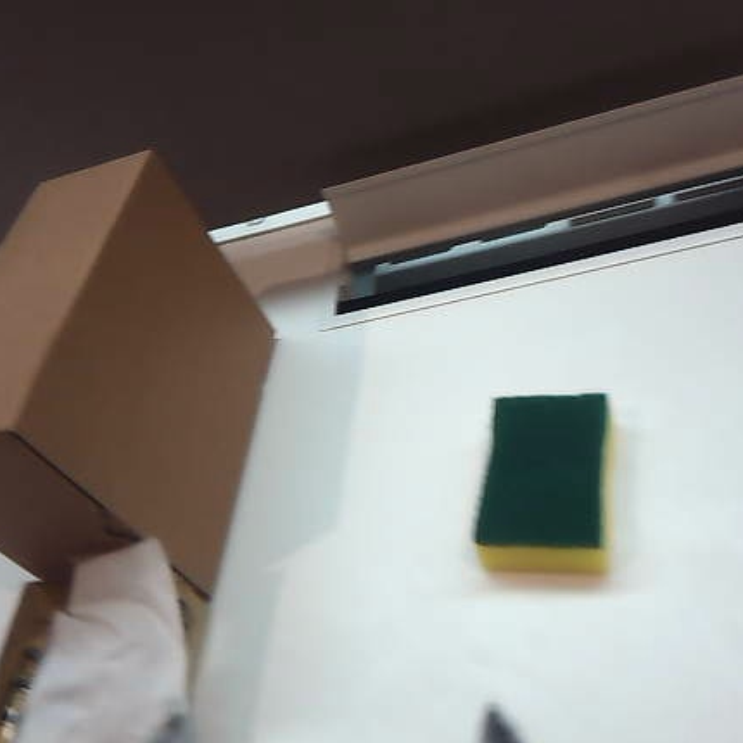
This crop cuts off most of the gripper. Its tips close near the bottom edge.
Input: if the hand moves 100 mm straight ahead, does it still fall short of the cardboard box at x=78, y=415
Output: yes
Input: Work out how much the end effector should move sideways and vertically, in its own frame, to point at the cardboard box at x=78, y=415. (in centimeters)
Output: The gripper should go 16.9 cm left and 13.0 cm down.
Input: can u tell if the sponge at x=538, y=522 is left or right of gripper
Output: For the sponge at x=538, y=522, it's right.
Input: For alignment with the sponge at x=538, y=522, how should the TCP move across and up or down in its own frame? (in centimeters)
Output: The in-plane displacement from the gripper axis to the sponge at x=538, y=522 amounts to 6.9 cm right and 18.8 cm down.
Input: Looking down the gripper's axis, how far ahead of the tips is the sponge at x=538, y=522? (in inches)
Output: Around 10.5 in forward.
